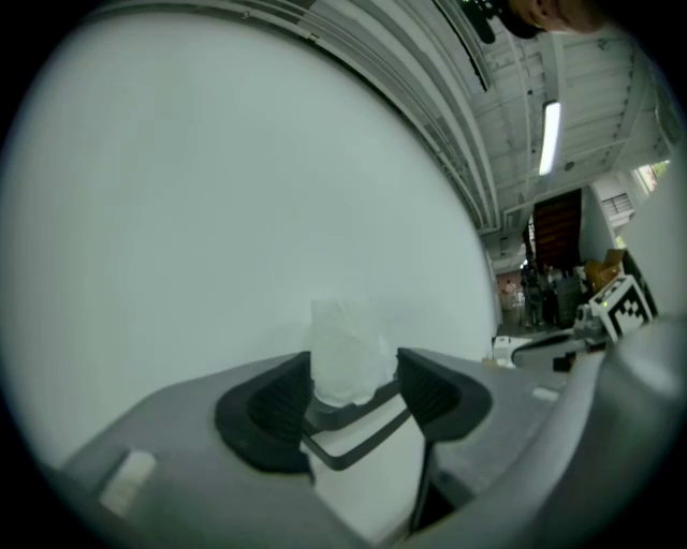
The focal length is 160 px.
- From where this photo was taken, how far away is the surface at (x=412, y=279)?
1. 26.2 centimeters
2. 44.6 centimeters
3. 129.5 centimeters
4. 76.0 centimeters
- 2
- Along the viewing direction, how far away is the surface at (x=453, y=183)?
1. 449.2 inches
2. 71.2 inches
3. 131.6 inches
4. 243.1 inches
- 2
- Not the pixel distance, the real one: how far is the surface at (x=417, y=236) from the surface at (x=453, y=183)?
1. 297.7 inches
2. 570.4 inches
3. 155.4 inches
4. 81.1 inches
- 4
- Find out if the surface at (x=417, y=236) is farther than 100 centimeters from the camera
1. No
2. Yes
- 1
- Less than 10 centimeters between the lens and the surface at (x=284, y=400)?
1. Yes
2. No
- 1
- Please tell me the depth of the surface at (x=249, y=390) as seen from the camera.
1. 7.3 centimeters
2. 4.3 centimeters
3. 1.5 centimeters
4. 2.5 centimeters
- 2
